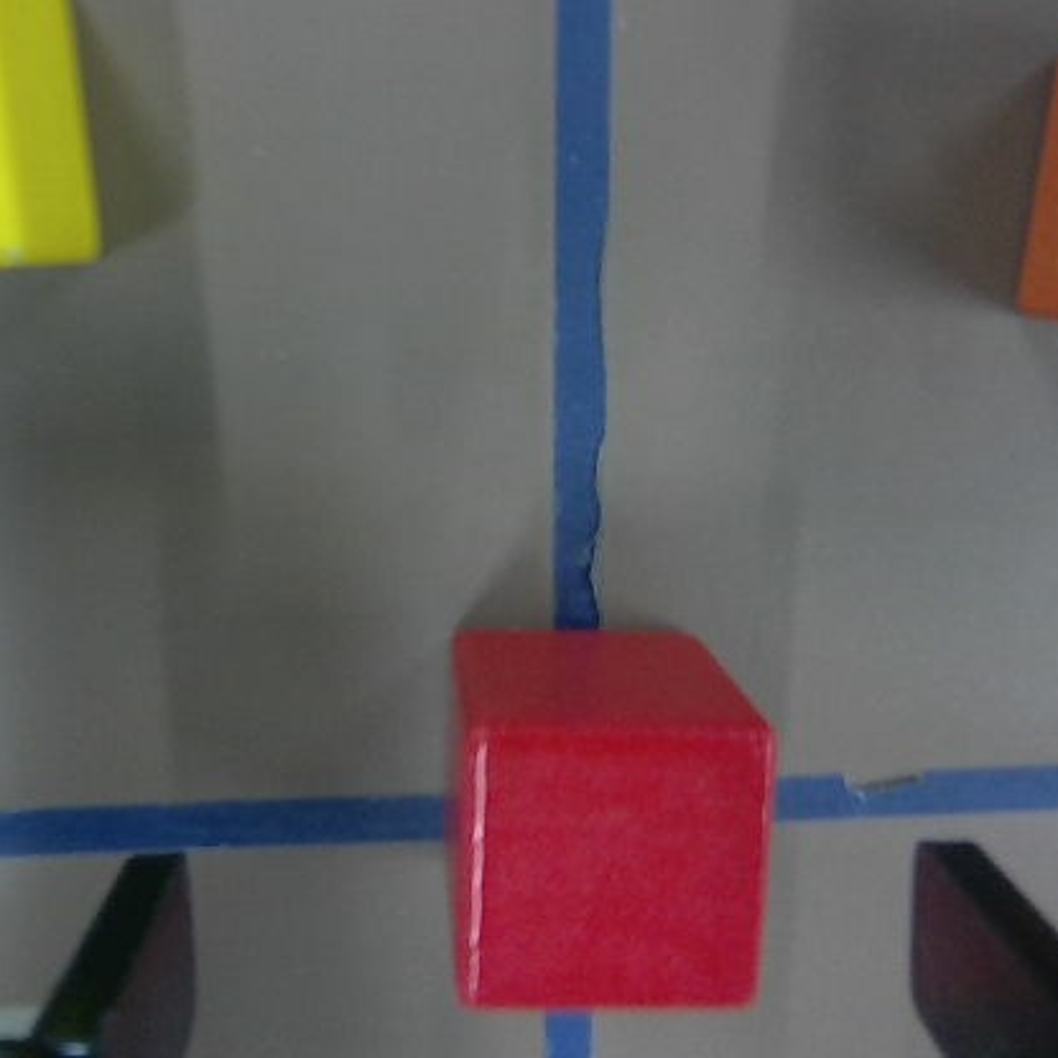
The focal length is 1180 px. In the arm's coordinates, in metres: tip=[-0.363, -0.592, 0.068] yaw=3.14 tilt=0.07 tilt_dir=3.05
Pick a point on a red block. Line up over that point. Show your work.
Red block: at (615, 758)
Going straight down, the gripper lands at: (522, 805)
Gap right in the picture ≈ 0.015 m
Gap up in the picture ≈ 0.007 m
Picture right, in the arm's axes = (cos(yaw), sin(yaw)) = (cos(3.14), sin(3.14)) = (-1.000, 0.002)
Picture up, in the arm's axes = (-sin(yaw), cos(yaw)) = (-0.002, -1.000)
Move = gap right · picture right + gap up · picture up = 0.015 · (-1.000, 0.002) + 0.007 · (-0.002, -1.000) = (-0.015, -0.007) m
Goal = tip + move = (-0.363, -0.592) + (-0.015, -0.007) = (-0.378, -0.599) m
Distance to move = √((-0.015)² + (-0.007)²) = 0.017 m
Lined up before the move (within 0.02 m)? 0.017 < 0.02, so yes
